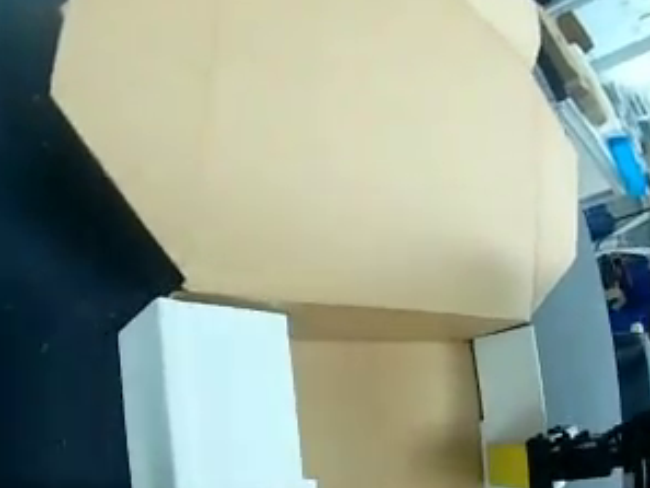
distance from camera to the spot at pixel (230, 99): 10 cm.
farther from lens, the spot at pixel (609, 292) or the spot at pixel (189, 303): The spot at pixel (609, 292).
the spot at pixel (206, 165) depth value: 10 cm.
the spot at pixel (226, 84) depth estimate: 10 cm.
the spot at pixel (189, 303) / the spot at pixel (206, 165) distance: 3 cm.
depth of the spot at pixel (224, 475): 10 cm.
